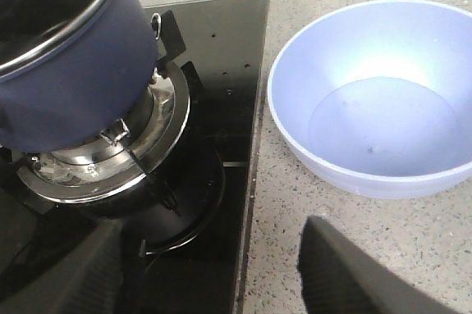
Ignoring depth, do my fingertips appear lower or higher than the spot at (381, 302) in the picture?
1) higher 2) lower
1)

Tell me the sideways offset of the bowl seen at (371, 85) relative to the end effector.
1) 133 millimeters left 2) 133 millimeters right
2)

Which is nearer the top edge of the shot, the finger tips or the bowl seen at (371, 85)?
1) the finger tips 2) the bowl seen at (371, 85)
2)

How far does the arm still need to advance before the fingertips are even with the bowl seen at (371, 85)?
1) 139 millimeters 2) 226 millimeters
2)

